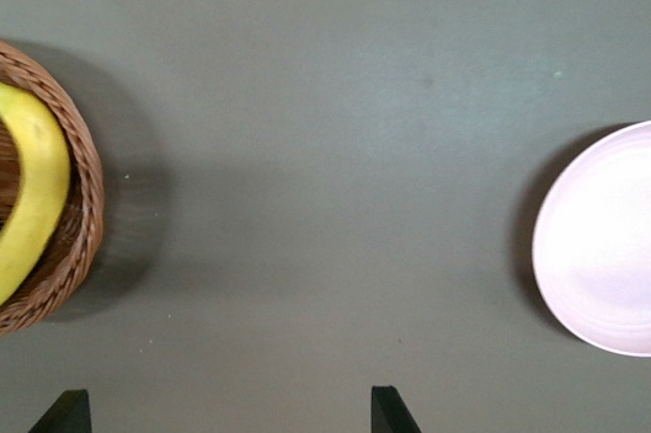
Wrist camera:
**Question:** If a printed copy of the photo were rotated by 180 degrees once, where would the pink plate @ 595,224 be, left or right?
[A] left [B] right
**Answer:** A

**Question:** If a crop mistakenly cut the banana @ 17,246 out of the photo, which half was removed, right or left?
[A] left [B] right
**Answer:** A

